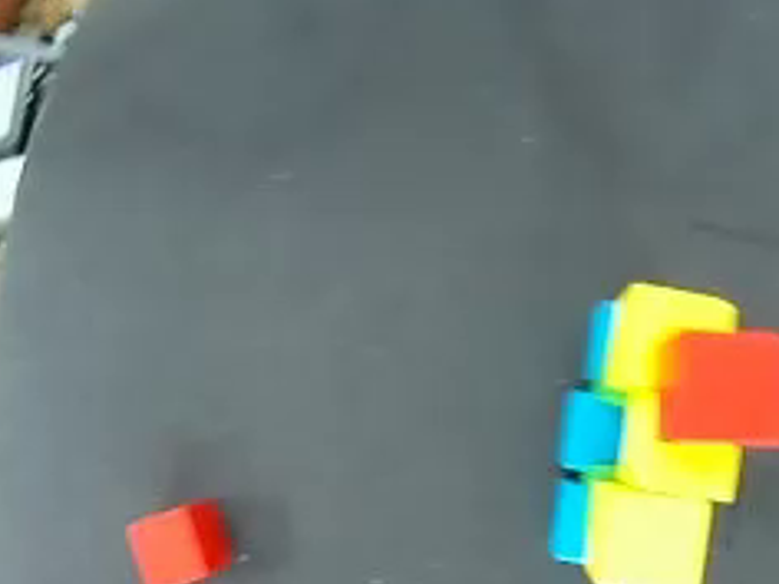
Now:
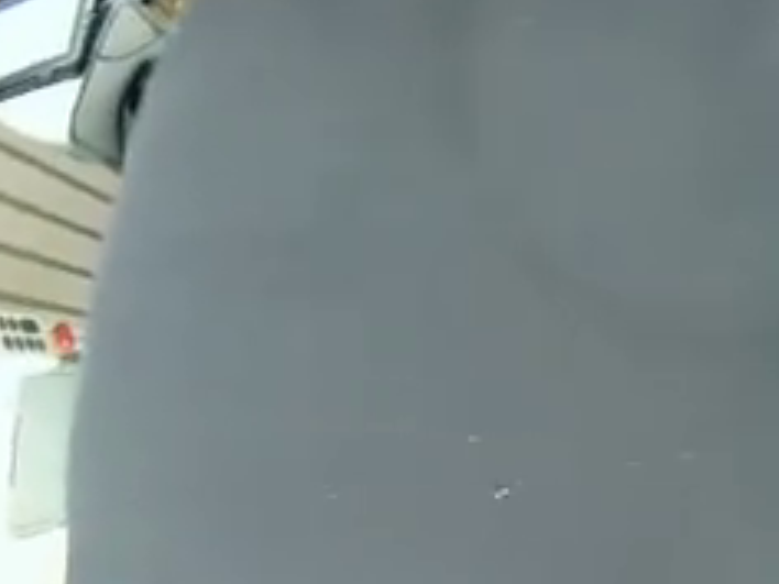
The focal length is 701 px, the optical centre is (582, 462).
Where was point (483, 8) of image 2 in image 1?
[247, 172]
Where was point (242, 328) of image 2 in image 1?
[75, 468]
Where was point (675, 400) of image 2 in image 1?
[401, 533]
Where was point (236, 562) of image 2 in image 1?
out of view
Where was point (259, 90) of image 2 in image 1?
[79, 261]
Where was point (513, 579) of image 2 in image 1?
out of view
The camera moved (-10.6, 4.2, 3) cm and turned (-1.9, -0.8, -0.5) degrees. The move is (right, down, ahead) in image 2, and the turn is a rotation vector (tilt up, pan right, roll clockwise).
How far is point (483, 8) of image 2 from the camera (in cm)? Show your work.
Same point in image 1: (247, 172)
Lens distortion: too large to triangulate
Estimated depth ≈ 23.7 cm
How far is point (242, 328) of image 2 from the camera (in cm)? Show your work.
Same point in image 1: (75, 468)
Lens distortion: too large to triangulate
Estimated depth ≈ 23.8 cm
